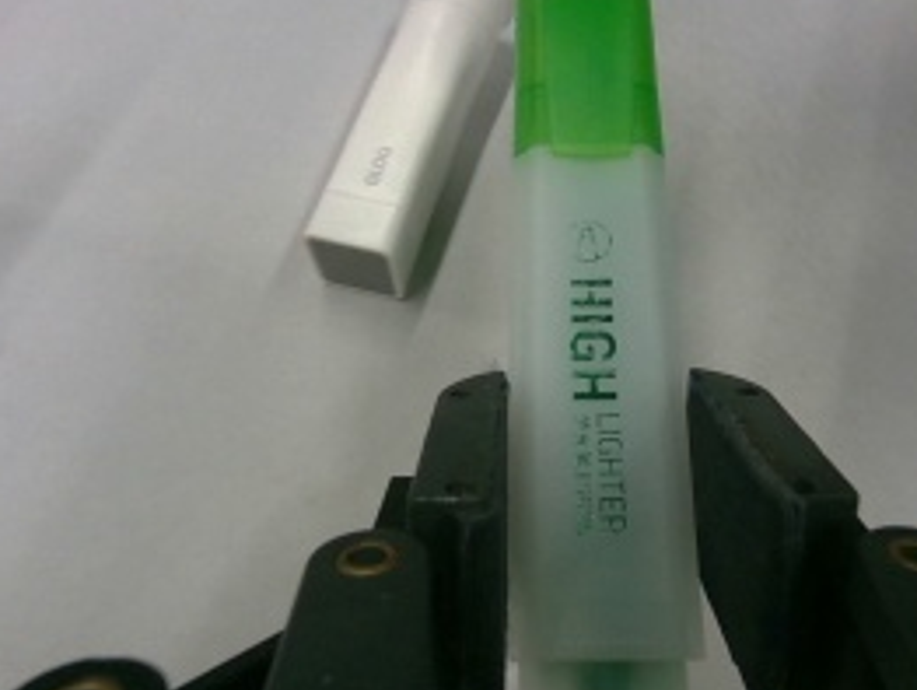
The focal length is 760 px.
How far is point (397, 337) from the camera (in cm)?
16.7
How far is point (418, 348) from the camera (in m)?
0.166
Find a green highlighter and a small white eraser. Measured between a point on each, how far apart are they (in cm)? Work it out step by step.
Green highlighter: at (600, 474), depth: about 8.4 cm
Small white eraser: at (372, 211), depth: about 15.6 cm
Offset across the image: about 6.1 cm
Depth offset = 15.6 - 8.4 = 7.2 cm
Total distance = sqrt(offset across the image^2 + depth offset^2) = sqrt(6.1^2 + 7.2^2) = 9.4 cm
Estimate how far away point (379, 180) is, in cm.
15.9
